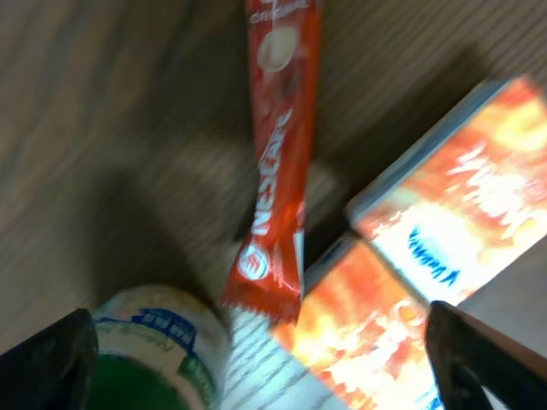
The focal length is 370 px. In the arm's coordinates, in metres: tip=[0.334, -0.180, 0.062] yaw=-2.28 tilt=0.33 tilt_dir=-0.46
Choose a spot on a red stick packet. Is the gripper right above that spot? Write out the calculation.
Red stick packet: pixel (264, 280)
Going straight down, the gripper lands at: (262, 287)
Gap right in the image ~ 0.001 m
Gap up in the image ~ 0.002 m
Image right, in the arm's axes = (cos(yaw), sin(yaw)) = (cos(-2.28), sin(-2.28)) = (-0.651, -0.759)
Image up, in the arm's axes = (-sin(yaw), cos(yaw)) = (0.759, -0.651)
Move = gap right * image right + gap up * image up = 0.001 * (-0.651, -0.759) + 0.002 * (0.759, -0.651) = (0.001, -0.002) m
New position = tip + move = (0.334, -0.180) + (0.001, -0.002) = (0.335, -0.182) m
Distance to move = sqrt(0.001**2 + (-0.002)**2) = 0.002 m
Lined up (within 0.02 m)? 0.002 < 0.02, so yes
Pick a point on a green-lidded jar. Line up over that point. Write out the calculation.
Green-lidded jar: pixel (161, 334)
Going straight down, the gripper lands at: (262, 287)
Gap right in the image ~ -0.031 m
Gap up in the image ~ -0.010 m
Image right, in the arm's axes = (cos(yaw), sin(yaw)) = (cos(-2.28), sin(-2.28)) = (-0.651, -0.759)
Image up, in the arm's axes = (-sin(yaw), cos(yaw)) = (0.759, -0.651)
Move = gap right * image right + gap up * image up = -0.031 * (-0.651, -0.759) + (-0.010) * (0.759, -0.651) = (0.013, 0.030) m
New position = tip + move = (0.334, -0.180) + (0.013, 0.030) = (0.347, -0.150) m
Distance to move = sqrt(0.013**2 + 0.030**2) = 0.033 m
Lined up already (within 0.02 m)? 0.033 >= 0.02, so no
